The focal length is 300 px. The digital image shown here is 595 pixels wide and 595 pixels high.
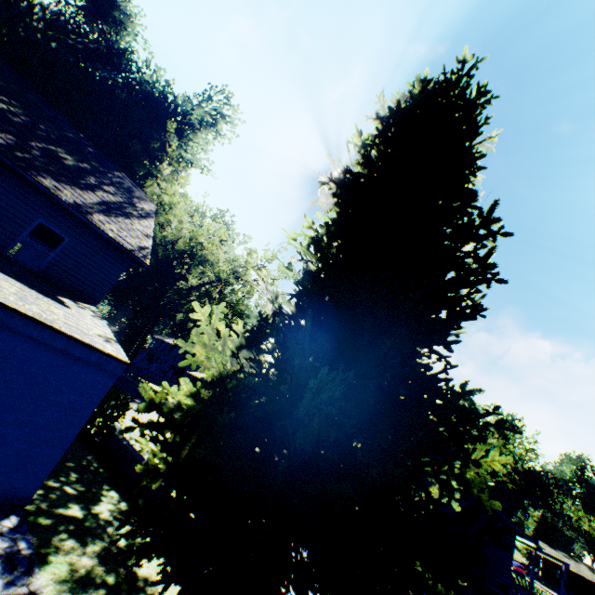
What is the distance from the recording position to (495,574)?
19.2m

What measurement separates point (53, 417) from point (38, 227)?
12.5 metres

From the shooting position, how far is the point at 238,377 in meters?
4.52

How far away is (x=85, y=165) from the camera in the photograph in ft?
42.9

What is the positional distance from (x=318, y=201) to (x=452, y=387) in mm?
6735

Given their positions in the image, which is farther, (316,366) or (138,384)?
(138,384)

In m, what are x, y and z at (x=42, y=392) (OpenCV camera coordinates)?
(-5.55, 2.07, 6.47)

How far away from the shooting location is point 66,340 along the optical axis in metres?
6.66

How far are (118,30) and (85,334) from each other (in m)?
27.0

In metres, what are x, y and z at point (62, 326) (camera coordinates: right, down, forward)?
(-5.33, 0.67, 6.76)

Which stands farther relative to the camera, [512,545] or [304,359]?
[512,545]

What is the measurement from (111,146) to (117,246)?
1458 cm

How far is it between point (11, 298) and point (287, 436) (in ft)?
21.3

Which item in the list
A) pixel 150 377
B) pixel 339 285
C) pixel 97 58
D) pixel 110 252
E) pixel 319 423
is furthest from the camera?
pixel 150 377

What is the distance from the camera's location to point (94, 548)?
6.26 m

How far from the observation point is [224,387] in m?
4.37

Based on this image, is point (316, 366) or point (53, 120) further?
point (53, 120)

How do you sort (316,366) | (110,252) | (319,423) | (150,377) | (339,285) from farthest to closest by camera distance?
(150,377) > (110,252) > (316,366) > (339,285) > (319,423)

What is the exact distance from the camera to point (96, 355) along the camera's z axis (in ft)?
23.4

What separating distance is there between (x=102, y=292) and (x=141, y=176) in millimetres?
15191

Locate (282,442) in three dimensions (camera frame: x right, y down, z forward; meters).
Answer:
(-0.30, 2.80, 5.76)

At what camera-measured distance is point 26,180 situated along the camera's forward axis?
9500 mm

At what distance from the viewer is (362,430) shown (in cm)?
519
